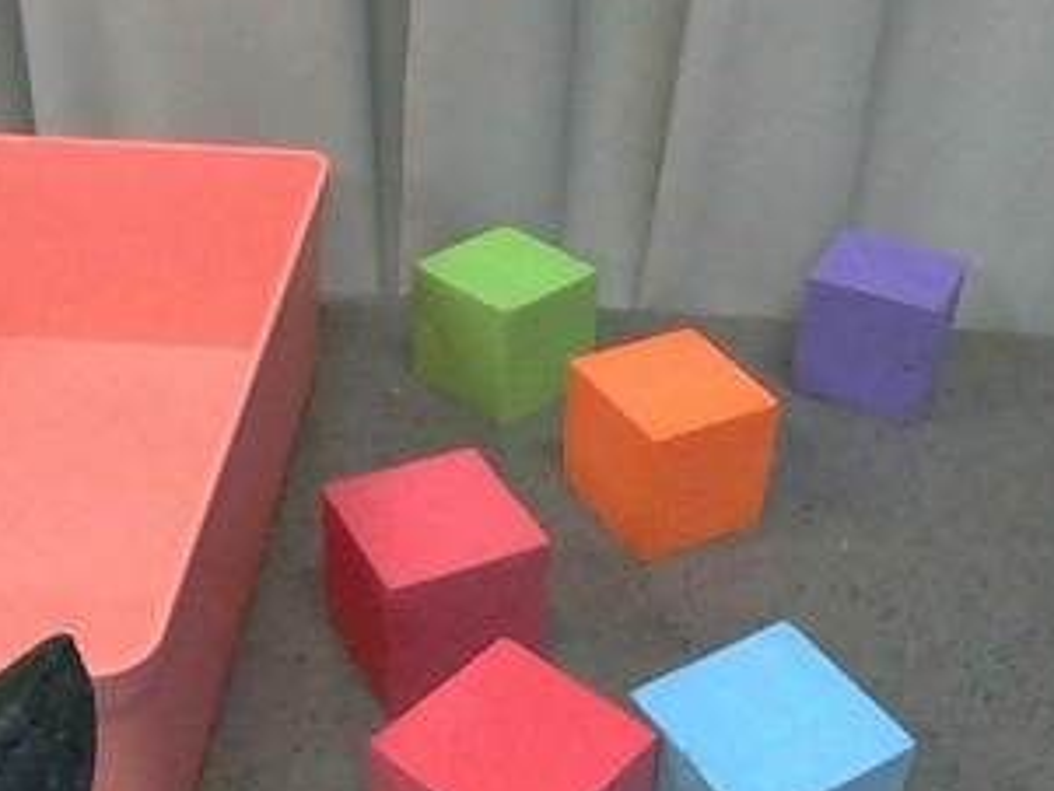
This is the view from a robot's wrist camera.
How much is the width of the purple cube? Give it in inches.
2.5 inches.
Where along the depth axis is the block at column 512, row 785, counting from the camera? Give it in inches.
15.1 inches.
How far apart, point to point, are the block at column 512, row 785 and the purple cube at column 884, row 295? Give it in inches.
13.2 inches.
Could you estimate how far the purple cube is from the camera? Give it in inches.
24.8 inches.
